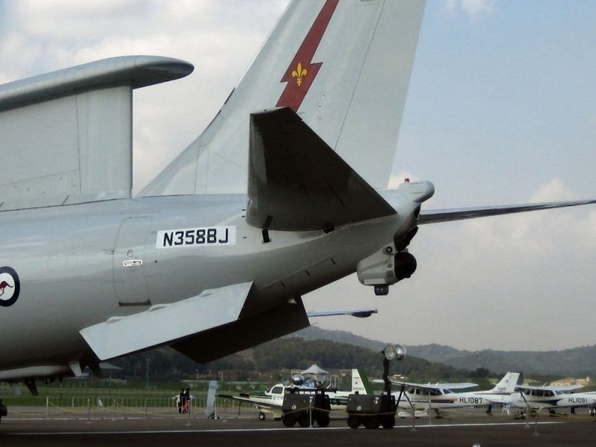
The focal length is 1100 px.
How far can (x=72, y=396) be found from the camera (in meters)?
54.3

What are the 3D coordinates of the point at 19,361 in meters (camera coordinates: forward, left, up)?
(18.91, 4.81, -2.38)

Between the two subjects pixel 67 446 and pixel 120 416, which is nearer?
pixel 67 446

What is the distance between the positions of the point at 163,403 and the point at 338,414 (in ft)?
54.3

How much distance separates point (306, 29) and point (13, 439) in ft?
31.2

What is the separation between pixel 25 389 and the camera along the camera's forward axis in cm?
5629

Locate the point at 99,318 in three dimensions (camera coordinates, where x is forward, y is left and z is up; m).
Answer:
(17.39, 3.14, -1.52)

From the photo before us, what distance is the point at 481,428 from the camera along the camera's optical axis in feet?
102

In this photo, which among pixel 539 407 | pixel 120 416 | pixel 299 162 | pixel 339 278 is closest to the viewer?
pixel 299 162

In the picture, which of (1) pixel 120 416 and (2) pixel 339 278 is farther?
(1) pixel 120 416

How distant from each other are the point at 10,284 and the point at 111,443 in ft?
11.8

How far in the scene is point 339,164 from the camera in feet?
45.8

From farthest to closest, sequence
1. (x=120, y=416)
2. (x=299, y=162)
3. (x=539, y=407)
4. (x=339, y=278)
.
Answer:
(x=539, y=407)
(x=120, y=416)
(x=339, y=278)
(x=299, y=162)

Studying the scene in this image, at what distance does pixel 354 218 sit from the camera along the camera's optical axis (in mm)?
15840

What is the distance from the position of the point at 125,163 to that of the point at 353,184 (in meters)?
5.99

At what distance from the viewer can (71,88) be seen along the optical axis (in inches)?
765

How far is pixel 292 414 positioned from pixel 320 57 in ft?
50.9

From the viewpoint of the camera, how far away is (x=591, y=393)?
5711 centimetres

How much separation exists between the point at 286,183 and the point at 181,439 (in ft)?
27.1

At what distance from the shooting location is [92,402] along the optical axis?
55.7 metres

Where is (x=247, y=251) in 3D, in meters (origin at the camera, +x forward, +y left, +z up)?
(16.37, 0.76, -0.41)

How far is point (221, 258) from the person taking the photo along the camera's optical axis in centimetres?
1650
